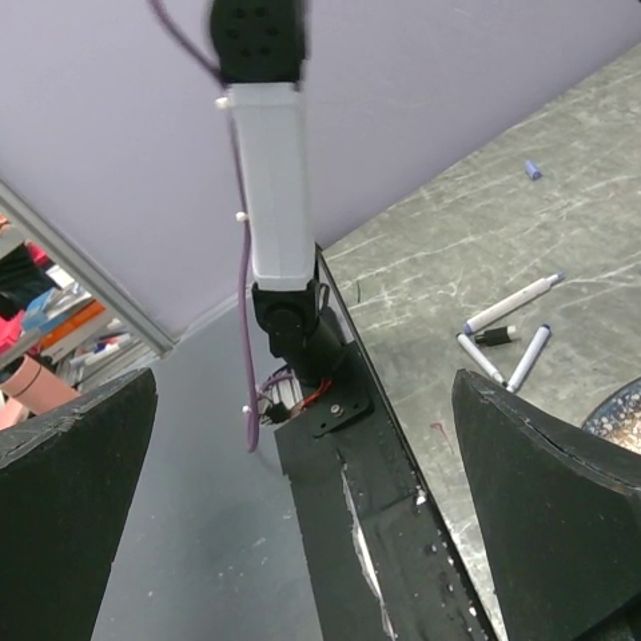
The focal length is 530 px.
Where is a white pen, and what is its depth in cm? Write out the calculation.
Position in the image: (530, 293)
Edge pixels: (463, 330), (563, 273)
Size in the image = sqrt((563 - 463)**2 + (330 - 273)**2) = 115 px
True size ~ 11.3 cm
Depth = focal length * true size / size in the image = 530 * 11.3 / 115 = 52.1 cm
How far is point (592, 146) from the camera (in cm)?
64.3
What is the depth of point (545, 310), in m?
0.507
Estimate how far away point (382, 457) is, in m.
0.490
